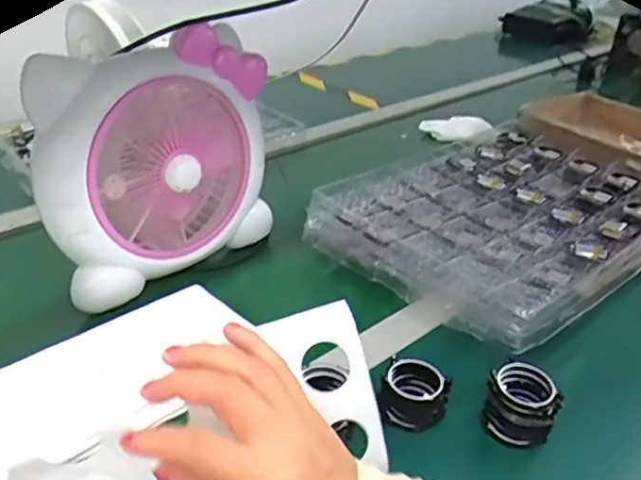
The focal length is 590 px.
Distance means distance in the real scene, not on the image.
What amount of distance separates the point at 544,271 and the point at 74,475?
0.495 meters

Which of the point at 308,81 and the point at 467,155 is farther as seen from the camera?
the point at 308,81

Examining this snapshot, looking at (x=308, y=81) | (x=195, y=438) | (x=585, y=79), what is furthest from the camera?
(x=585, y=79)

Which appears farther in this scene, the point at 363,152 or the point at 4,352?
the point at 363,152

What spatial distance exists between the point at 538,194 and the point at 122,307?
1.788ft

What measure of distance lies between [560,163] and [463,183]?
185 millimetres

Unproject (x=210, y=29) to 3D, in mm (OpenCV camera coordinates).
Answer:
(-113, -218, 617)

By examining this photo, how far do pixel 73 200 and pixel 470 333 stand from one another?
39.4 centimetres

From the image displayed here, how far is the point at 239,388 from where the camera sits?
11.10 inches

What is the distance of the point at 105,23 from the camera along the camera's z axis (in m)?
1.259

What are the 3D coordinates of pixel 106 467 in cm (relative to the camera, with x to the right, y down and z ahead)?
(-11.4, 12.1, 31.8)

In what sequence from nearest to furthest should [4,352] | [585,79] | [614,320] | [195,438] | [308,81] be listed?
1. [195,438]
2. [614,320]
3. [4,352]
4. [308,81]
5. [585,79]

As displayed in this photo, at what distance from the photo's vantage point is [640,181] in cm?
86.9

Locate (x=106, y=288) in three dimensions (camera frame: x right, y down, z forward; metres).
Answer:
(-0.219, 0.049, 0.609)

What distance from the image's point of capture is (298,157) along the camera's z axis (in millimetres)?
1183

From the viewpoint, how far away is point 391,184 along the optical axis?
0.792m

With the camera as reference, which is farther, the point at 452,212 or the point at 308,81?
the point at 308,81

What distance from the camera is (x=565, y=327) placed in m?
0.573

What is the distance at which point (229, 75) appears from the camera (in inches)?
25.24

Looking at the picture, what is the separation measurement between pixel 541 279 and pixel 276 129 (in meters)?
0.586

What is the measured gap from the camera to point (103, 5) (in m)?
1.255

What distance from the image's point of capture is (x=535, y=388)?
0.497 m

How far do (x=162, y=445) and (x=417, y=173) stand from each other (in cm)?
63.1
